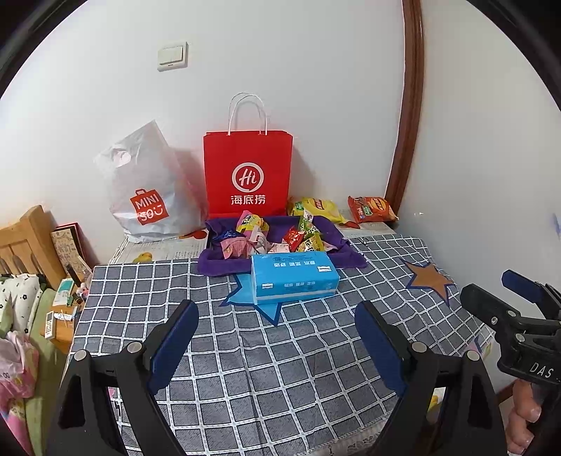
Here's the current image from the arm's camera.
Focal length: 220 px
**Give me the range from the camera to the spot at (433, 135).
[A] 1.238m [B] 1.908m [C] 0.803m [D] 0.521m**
D

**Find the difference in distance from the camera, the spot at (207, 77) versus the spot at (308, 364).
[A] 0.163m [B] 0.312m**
A

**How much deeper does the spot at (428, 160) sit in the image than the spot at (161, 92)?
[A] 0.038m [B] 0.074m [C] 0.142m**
C

